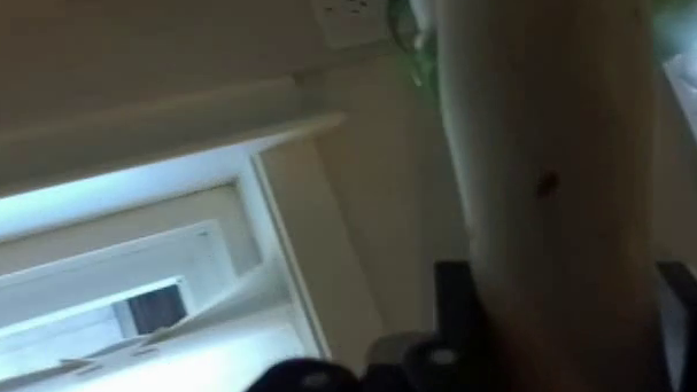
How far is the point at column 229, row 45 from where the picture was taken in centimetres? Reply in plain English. Around 79.5 cm.
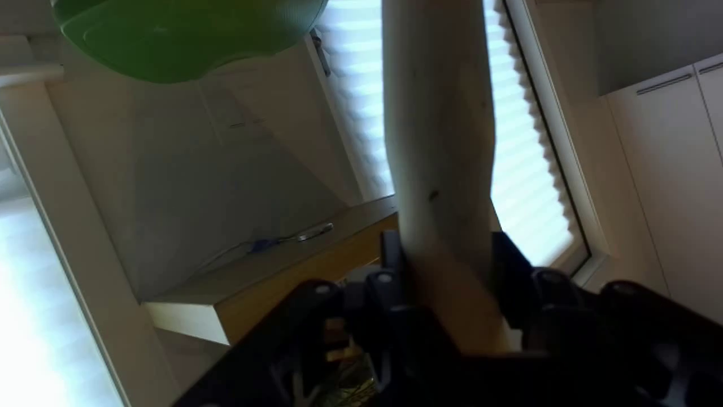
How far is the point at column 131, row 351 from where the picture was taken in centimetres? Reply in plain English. Around 57.3 cm.
